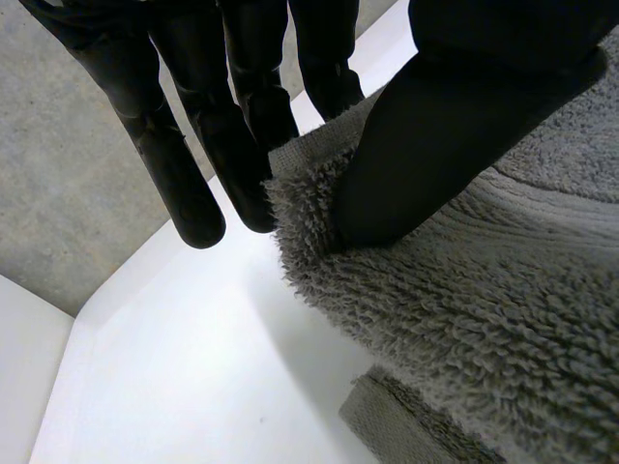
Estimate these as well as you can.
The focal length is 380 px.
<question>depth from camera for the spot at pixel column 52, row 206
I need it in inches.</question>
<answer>19.9 inches</answer>
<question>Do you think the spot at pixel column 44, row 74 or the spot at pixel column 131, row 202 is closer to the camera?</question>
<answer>The spot at pixel column 44, row 74</answer>
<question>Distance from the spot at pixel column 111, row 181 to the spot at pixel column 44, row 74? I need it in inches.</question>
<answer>5.7 inches</answer>
